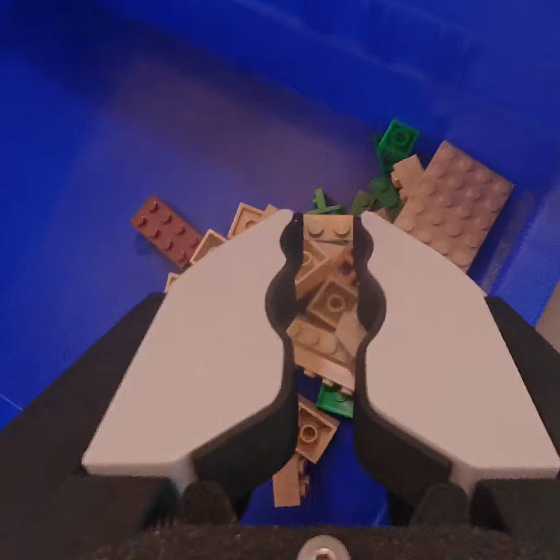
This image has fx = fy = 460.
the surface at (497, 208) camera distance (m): 0.16
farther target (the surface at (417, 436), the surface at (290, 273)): surface at (290, 273)
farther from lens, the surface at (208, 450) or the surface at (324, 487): surface at (324, 487)
